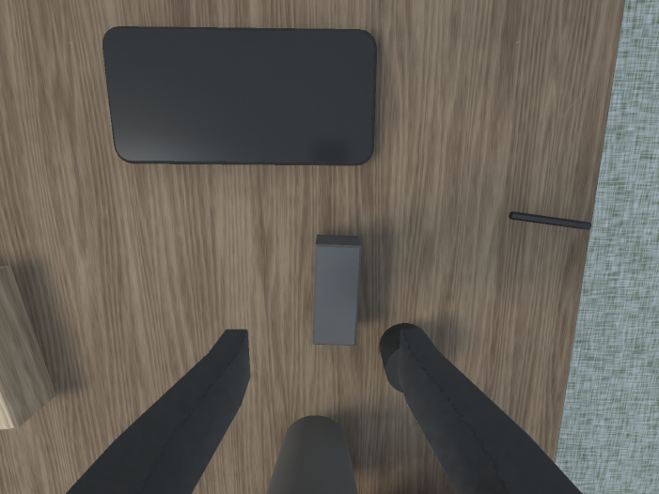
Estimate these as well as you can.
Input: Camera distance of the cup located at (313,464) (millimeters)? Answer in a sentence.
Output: From the viewpoint of this photo, the cup located at (313,464) is 227 mm away.
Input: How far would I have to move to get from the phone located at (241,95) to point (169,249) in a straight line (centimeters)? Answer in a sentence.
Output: Taking depth into account, the phone located at (241,95) and point (169,249) are 10.9 cm apart.
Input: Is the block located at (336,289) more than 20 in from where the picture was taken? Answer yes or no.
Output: no
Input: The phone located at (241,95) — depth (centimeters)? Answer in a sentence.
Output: The phone located at (241,95) lies at roughly 22.3 cm from the camera.
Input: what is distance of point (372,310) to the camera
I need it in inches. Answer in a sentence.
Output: From the viewpoint of this photo, point (372,310) is 10.3 in away.
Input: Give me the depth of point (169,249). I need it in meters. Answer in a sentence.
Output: From the viewpoint of this photo, point (169,249) is 0.252 m away.
